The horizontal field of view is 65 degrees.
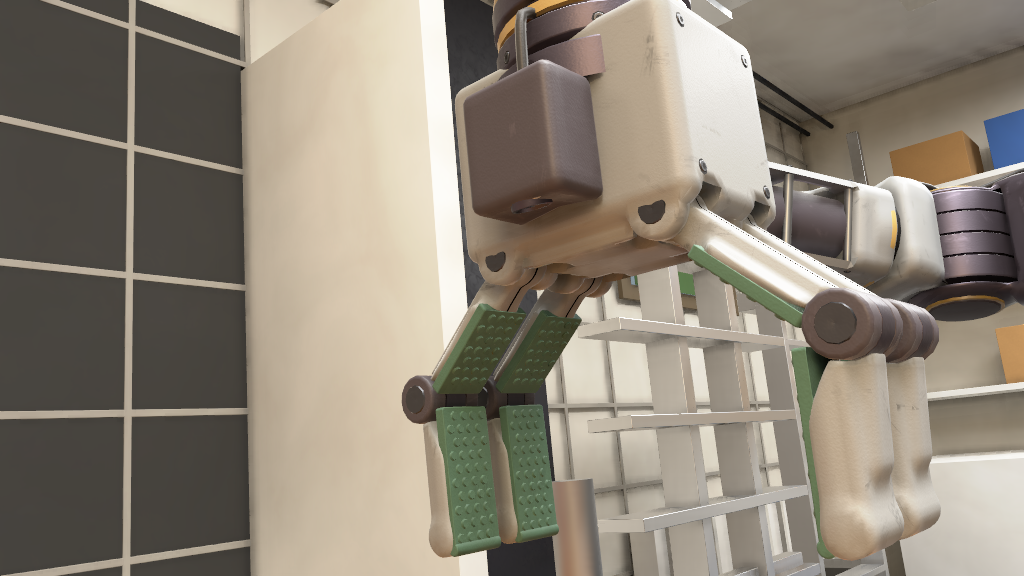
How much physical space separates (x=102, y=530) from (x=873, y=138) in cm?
466.7

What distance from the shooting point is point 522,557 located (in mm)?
2478

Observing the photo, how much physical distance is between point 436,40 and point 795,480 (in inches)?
67.24

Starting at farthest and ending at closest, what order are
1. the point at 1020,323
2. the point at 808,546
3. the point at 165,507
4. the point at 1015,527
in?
the point at 1020,323 > the point at 1015,527 > the point at 808,546 > the point at 165,507

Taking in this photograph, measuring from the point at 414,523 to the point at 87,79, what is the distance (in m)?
1.216

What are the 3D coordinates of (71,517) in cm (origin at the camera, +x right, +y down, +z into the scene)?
(-86.7, 45.2, 159.1)

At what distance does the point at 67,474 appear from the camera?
5.255 feet

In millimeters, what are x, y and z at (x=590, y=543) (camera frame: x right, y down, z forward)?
(37, 119, 376)

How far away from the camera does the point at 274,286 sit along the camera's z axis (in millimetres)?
1893

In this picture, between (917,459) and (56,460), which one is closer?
(917,459)

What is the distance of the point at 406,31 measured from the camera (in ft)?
5.428

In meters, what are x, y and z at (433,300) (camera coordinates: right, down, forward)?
(-0.148, 0.024, 1.521)

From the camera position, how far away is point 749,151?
0.235 metres

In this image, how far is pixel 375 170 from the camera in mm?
1678

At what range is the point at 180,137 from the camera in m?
1.934

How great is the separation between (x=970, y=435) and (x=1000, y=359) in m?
0.442

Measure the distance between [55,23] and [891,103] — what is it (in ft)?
14.869

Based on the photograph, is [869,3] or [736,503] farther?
[869,3]

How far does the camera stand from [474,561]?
1.436m

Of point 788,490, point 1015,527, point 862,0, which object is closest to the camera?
point 788,490

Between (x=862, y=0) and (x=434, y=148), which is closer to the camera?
(x=434, y=148)

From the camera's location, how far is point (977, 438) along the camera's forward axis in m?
4.380

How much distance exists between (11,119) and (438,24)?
89.6cm
